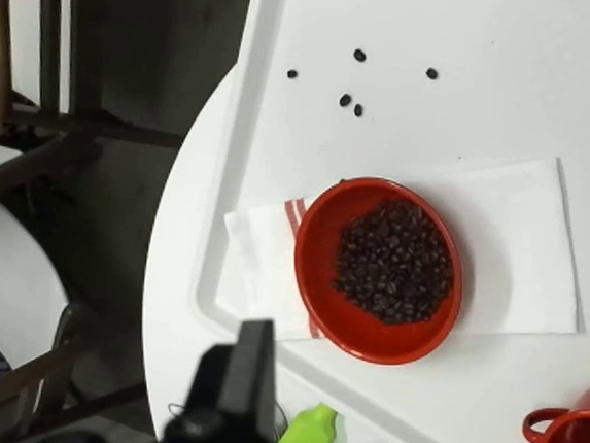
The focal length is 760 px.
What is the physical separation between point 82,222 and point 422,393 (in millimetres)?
1772

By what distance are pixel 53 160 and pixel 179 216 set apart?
2.249 feet

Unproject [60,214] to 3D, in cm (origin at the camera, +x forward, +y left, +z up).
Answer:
(233.2, 70.8, 1.8)

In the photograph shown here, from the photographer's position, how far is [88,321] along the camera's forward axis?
5.358 feet

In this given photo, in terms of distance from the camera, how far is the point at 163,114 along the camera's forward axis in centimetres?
206.3

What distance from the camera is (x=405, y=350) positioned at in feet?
2.095

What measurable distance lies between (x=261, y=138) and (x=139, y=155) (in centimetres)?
141.1

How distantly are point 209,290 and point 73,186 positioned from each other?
1.578 m

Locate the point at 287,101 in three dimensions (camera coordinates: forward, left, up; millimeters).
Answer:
(730, 6, 114)

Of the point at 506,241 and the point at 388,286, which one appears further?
the point at 388,286

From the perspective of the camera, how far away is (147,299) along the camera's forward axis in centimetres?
90.5

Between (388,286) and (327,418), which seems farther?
(327,418)

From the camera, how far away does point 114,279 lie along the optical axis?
2269 millimetres

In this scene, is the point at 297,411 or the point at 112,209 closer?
the point at 297,411

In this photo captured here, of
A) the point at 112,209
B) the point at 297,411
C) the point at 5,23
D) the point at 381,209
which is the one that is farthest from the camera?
the point at 112,209

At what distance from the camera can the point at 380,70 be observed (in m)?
0.665

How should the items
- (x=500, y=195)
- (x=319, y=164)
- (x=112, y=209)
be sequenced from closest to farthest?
(x=500, y=195) → (x=319, y=164) → (x=112, y=209)

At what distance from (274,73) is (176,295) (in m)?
0.290

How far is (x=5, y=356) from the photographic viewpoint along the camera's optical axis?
5.914 feet

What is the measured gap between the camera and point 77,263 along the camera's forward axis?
234.9 cm

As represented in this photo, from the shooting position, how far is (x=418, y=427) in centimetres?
70.5

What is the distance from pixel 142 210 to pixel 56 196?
0.307m

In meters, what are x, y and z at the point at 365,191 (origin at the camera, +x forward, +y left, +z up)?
(0.644, -0.060, 0.026)
